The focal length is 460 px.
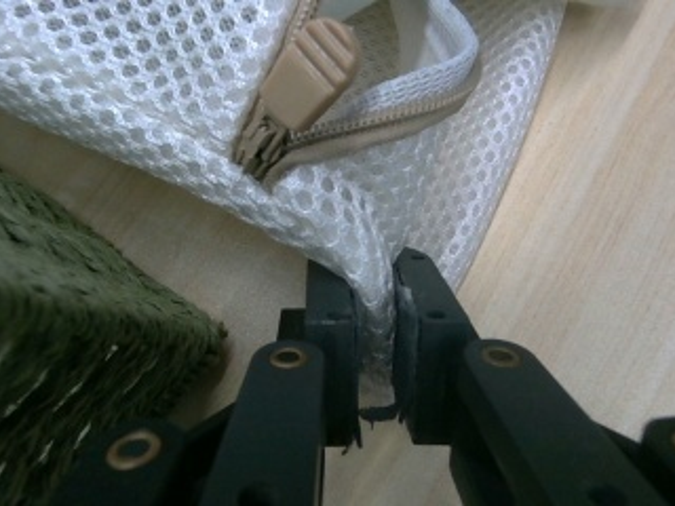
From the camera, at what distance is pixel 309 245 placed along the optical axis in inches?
3.46

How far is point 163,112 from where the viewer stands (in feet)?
0.268

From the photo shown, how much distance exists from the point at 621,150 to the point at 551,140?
0.061 ft

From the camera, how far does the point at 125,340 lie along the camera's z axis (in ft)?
0.247

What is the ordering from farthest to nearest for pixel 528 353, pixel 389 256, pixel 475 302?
pixel 475 302
pixel 389 256
pixel 528 353

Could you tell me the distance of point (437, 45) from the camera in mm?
108

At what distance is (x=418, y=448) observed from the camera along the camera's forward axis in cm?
10.9

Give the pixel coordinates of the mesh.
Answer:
(199, 127)

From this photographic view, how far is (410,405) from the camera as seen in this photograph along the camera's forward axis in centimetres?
7.8

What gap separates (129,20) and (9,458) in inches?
2.93

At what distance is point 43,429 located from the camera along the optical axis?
68 mm

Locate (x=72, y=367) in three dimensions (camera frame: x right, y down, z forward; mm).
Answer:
(-39, 17, 66)

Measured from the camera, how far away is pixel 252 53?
8.0 cm

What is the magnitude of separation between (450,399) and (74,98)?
0.273ft

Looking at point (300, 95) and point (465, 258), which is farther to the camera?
point (465, 258)

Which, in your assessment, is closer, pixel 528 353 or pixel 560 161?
pixel 528 353

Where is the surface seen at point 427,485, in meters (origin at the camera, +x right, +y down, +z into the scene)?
(0.021, 0.055, 0.108)
